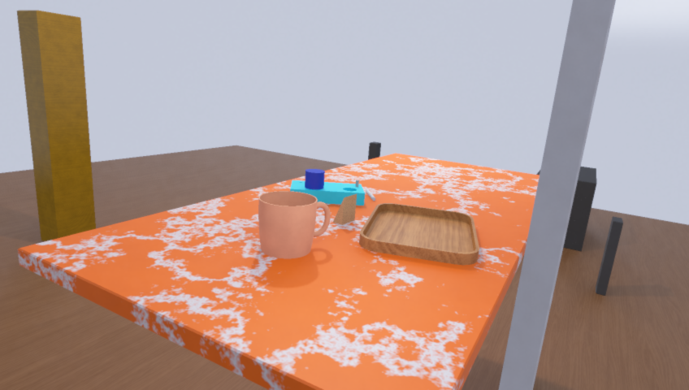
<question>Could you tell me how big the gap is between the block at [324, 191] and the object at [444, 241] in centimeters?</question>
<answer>~6 centimeters</answer>
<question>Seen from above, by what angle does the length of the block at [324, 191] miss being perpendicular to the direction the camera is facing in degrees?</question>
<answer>~4°</answer>
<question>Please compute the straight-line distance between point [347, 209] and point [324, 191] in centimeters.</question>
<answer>~15 centimeters</answer>
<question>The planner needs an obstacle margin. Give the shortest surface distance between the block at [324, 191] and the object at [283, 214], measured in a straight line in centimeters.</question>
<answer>~25 centimeters</answer>
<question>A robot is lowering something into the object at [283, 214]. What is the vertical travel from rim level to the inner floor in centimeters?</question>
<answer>~8 centimeters</answer>
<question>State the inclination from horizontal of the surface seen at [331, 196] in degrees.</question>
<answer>~89°</answer>
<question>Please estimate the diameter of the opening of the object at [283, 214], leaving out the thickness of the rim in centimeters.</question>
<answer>~9 centimeters</answer>
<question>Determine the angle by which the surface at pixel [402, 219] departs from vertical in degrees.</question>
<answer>~90°</answer>
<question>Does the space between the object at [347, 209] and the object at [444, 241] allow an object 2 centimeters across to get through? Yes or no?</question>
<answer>Yes</answer>
